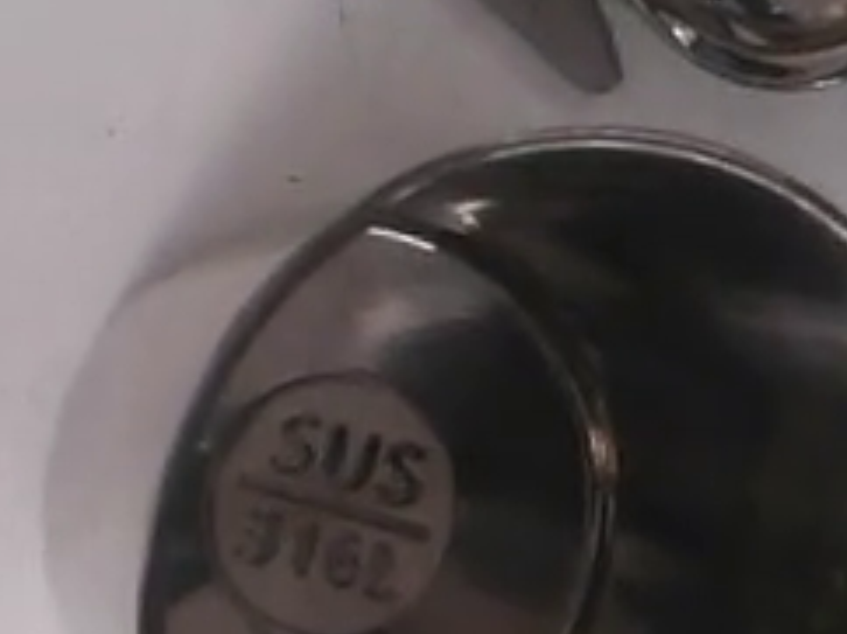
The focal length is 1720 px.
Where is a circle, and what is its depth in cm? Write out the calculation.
Position in the image: (330, 485)
Opposite edges: (211, 507), (453, 507)
Apparent size = 453 − 211 = 242 px
Real size ≈ 3.3 cm
Distance = focal length × real size / apparent size = 1720 × 3.3 / 242 = 23.5 cm
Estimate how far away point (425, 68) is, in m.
0.233
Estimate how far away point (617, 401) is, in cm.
22.5
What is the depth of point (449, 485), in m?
0.228
